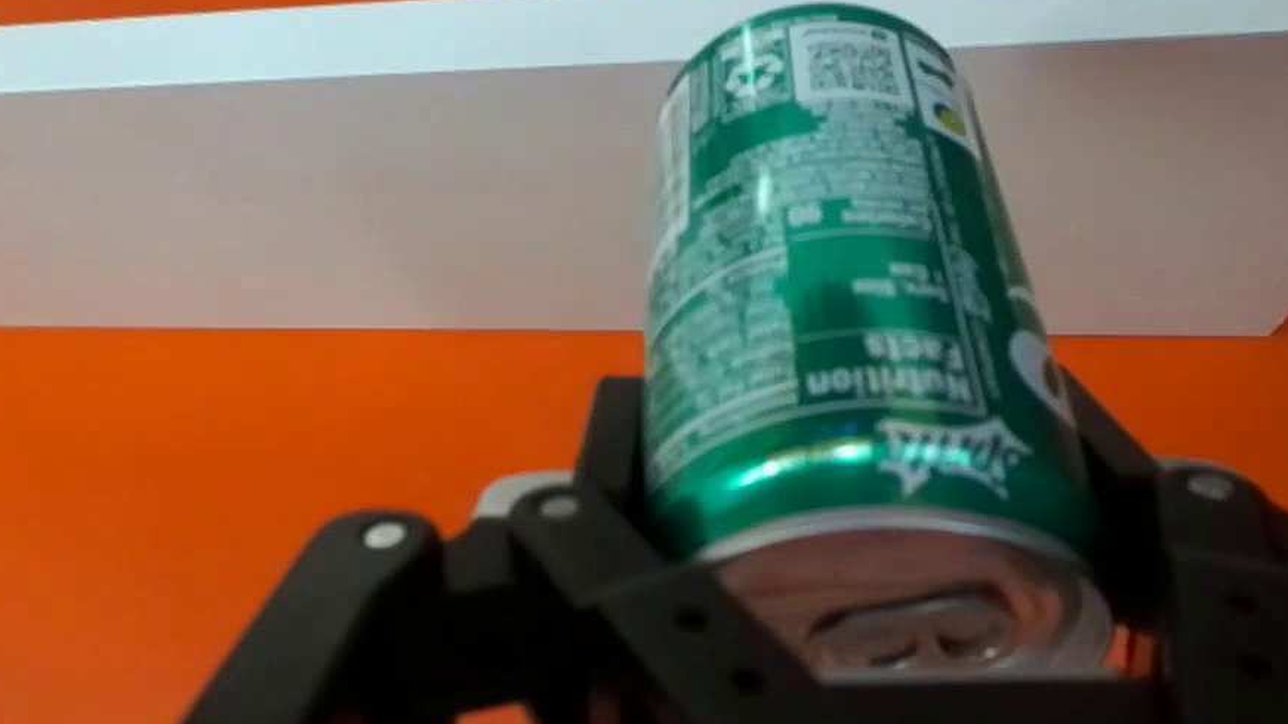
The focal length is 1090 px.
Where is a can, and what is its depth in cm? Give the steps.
Pixel: (843, 249)
Endpoints: (644, 383), (1043, 327)
Size in pixels = √((1043 - 644)² + (383 - 327)²) = 403 px
Real size ≈ 5.1 cm
Distance from the camera = focal length · real size / size in pixels = 1090 · 5.1 / 403 = 13.8 cm
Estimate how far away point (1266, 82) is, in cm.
27.8
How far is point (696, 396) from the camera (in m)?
0.131
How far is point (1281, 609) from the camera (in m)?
0.097
